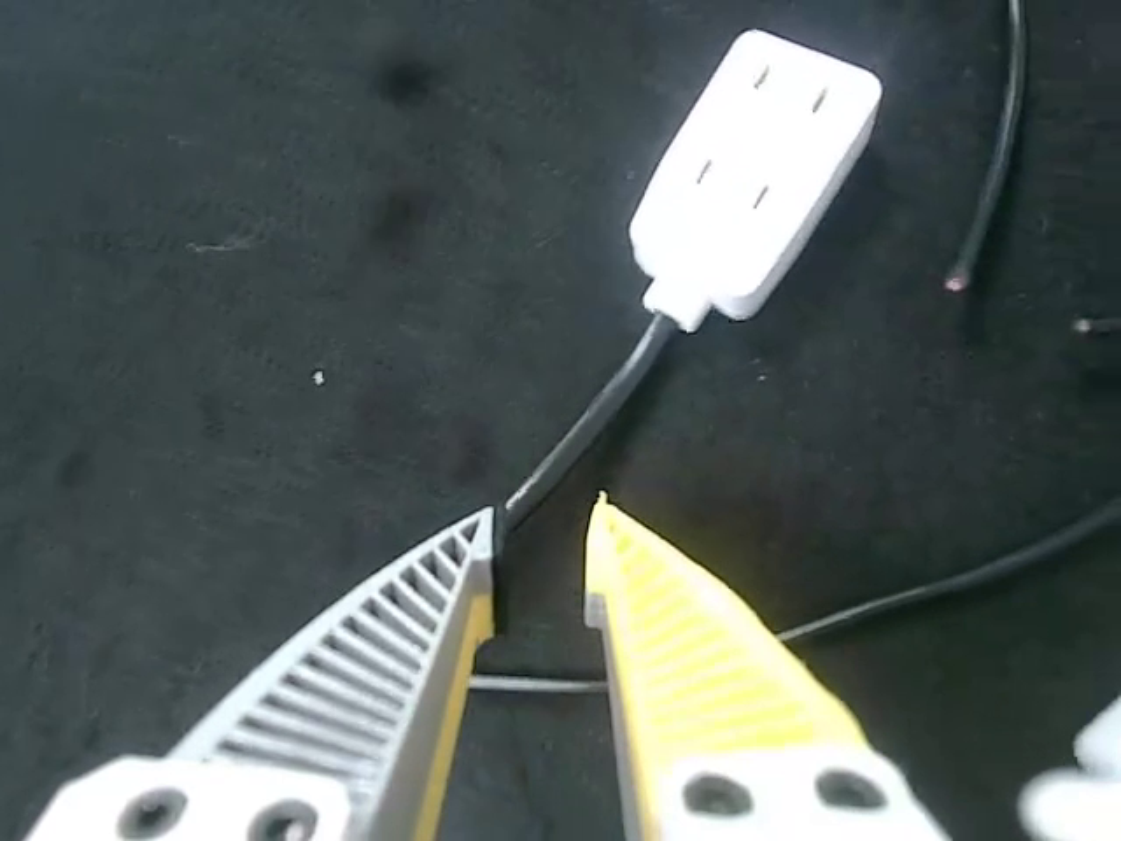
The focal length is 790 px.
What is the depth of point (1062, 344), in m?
0.152
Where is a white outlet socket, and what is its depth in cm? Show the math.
Location: (755, 165)
Edge pixels: (663, 314), (824, 53)
Span in pixels = √((824 - 663)² + (314 - 53)²) = 307 px
Real span ≈ 5.7 cm
Depth = focal length × real span / span in pixels = 790 × 5.7 / 307 = 14.7 cm
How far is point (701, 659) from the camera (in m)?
0.096
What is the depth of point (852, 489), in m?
0.154
